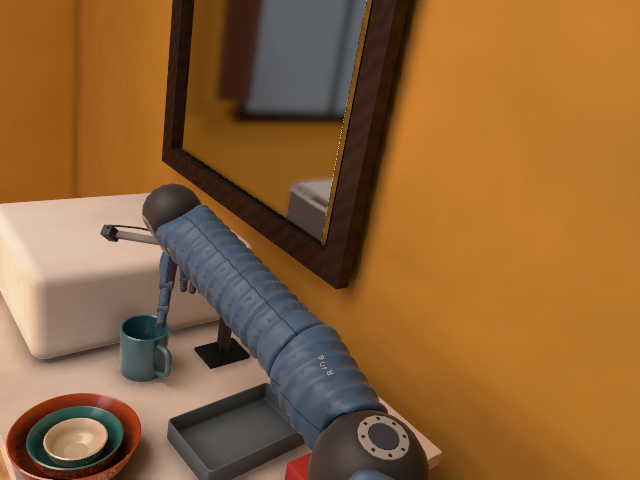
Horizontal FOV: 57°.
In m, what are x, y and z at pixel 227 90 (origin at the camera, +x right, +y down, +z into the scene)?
(-0.252, -0.407, 1.588)

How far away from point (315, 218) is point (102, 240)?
1.538ft

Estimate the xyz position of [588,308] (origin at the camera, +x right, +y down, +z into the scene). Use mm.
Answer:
(419, 107, 910)

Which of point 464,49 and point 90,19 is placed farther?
point 90,19

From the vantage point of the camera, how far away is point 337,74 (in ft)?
4.06

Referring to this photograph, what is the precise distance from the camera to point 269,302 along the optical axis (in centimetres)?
67.9

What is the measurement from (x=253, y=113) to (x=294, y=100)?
179 mm

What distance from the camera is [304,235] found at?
54.81 inches

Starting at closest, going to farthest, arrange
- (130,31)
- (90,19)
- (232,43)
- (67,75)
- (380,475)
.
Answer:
1. (380,475)
2. (232,43)
3. (130,31)
4. (90,19)
5. (67,75)

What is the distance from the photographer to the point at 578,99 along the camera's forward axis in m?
0.88

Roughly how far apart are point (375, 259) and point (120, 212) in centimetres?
56.8

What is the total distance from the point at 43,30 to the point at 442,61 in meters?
2.08

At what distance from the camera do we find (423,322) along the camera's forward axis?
118.4cm

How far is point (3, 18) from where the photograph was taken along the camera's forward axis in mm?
2390

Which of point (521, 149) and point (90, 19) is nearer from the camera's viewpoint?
point (521, 149)

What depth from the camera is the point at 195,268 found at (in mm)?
750

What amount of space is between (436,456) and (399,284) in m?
0.35

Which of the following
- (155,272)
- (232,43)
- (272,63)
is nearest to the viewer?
(155,272)

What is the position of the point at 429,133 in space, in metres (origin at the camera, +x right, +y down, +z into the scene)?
(0.209, -0.203, 1.114)

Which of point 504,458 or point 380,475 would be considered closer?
point 380,475

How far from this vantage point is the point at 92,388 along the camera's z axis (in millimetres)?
1016

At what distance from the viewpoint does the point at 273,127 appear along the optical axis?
4.728ft

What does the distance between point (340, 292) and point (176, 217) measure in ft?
2.06
